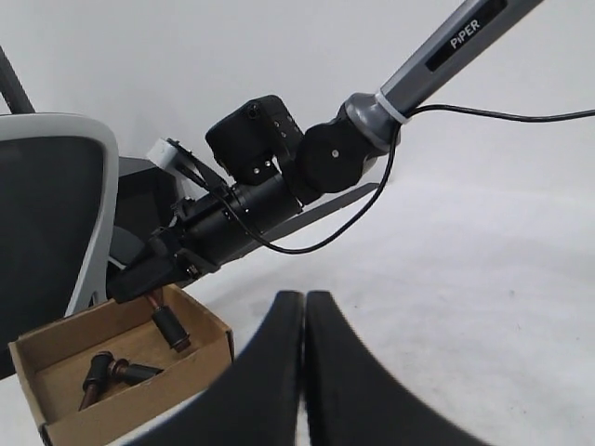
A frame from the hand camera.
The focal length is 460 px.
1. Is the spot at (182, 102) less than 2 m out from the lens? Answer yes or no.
Yes.
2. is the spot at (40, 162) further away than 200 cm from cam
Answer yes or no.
No.
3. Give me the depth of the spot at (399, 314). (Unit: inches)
18.0 in.
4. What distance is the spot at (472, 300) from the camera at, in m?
0.462 m.
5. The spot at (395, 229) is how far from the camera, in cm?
66.9 cm.
